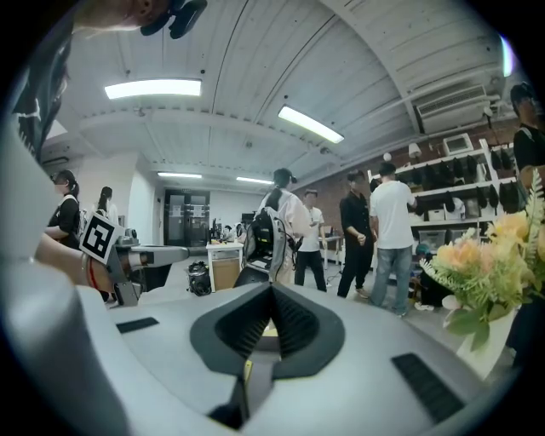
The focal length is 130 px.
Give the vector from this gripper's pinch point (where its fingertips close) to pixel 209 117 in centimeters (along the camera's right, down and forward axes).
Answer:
(-110.6, -177.4, 158.8)

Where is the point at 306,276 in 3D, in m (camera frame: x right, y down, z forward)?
(0.666, 1.214, 2.568)

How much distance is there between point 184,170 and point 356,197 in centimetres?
433.9

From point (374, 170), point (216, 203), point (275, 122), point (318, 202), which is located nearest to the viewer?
point (275, 122)

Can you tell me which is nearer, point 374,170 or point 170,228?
point 374,170

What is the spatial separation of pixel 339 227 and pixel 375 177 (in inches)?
66.46

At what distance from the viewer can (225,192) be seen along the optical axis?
16.147 feet

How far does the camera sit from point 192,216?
448.9cm

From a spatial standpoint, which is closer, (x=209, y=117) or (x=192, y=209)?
(x=209, y=117)

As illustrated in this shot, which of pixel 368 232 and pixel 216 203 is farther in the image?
pixel 216 203

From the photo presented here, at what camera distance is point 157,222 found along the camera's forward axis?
3.668m

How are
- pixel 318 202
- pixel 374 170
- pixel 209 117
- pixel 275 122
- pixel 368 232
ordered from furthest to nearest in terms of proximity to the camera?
1. pixel 318 202
2. pixel 374 170
3. pixel 275 122
4. pixel 209 117
5. pixel 368 232

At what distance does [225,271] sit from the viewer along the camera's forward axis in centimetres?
205.8

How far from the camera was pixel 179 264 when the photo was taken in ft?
10.514

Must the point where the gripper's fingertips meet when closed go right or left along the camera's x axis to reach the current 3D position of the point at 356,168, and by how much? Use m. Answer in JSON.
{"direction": "right", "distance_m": 2.122}

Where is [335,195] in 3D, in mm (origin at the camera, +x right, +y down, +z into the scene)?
(1726, -692, 3451)

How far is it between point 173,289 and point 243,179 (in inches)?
131.90

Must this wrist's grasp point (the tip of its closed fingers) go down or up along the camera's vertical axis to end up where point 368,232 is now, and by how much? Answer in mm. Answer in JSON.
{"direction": "down", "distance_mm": 99}

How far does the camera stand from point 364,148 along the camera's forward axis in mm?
2640

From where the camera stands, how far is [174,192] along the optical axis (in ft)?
13.992

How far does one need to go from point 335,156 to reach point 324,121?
142.0 cm

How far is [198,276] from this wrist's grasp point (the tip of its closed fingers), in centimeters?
228.0

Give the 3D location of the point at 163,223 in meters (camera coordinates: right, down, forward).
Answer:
(-4.310, 0.155, 4.075)

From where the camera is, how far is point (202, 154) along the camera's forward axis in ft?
9.463

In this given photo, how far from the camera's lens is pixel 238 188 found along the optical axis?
5.052 metres

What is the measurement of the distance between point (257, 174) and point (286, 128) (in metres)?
2.279

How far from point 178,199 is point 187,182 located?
0.793 meters
